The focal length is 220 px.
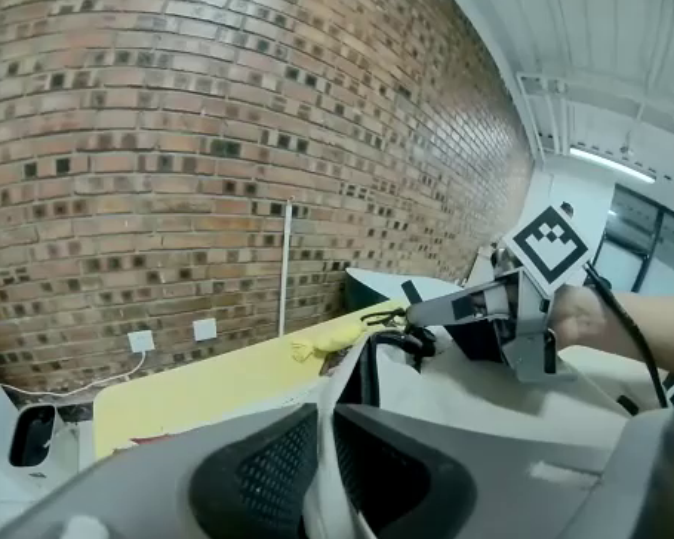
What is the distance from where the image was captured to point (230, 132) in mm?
605

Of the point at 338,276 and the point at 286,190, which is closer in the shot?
the point at 286,190

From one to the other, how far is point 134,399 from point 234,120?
75.1 cm

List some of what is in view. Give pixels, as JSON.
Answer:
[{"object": "ceiling", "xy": [614, 12]}, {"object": "lit strip light", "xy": [611, 165]}]

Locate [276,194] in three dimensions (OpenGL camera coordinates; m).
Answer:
(-0.216, 0.274, -0.782)

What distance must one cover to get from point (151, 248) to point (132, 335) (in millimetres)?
340

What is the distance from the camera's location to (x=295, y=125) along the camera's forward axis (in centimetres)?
72.2

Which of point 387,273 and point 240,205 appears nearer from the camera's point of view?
point 240,205

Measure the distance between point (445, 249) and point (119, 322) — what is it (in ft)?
6.837

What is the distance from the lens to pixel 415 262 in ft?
5.153

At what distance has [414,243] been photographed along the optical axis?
4.792 feet

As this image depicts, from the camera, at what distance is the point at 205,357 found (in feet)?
2.693

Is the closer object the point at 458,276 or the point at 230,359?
the point at 230,359

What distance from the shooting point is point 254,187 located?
721 mm

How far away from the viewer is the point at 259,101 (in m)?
0.617

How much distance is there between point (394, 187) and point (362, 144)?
0.312 meters

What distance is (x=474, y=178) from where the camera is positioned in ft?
5.554

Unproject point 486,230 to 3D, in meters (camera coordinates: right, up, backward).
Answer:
(1.692, 0.472, -2.324)
